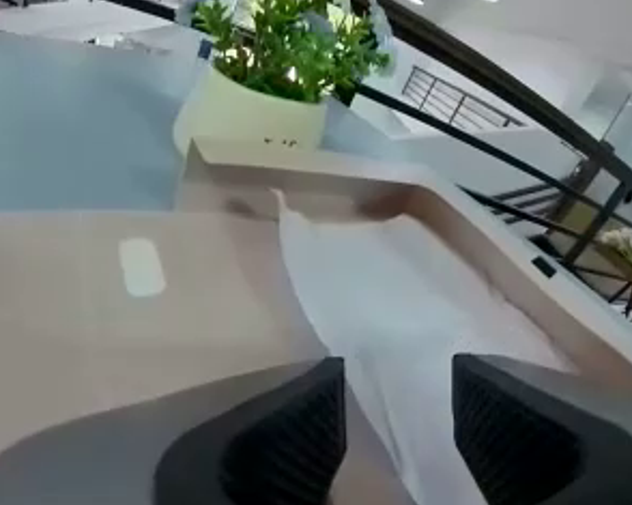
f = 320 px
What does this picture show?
A tilted wrist-camera view shows two dark gripper jaws over a thin white sheet lying in a shallow pale tray, with a potted plant and black railings behind.
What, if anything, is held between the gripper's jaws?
Nothing clearly held
Estimate the distance that separates pixel (622, 22) and the sheet seen at (403, 301).
About 465.4 cm.
I want to know how far the sheet seen at (403, 301) is from the camera.
About 21.3 cm.
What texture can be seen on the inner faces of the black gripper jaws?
Fine ridges
Is pixel (220, 308) further away from the camera than pixel (551, 16)? (yes/no)
No.
